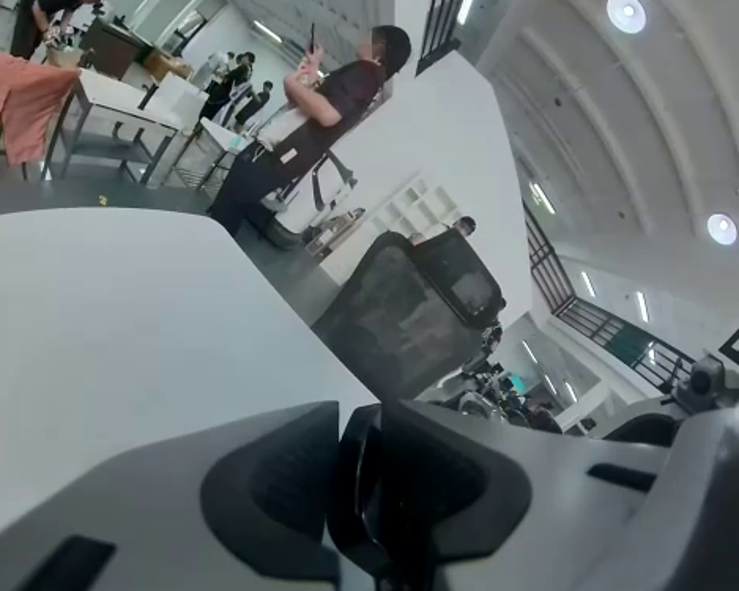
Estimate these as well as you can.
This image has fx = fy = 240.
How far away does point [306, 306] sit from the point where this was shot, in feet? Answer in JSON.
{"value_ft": 7.0}

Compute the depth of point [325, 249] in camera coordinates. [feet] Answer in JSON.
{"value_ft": 10.3}

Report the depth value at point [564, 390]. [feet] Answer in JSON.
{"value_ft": 14.2}

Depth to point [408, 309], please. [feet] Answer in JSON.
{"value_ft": 2.4}

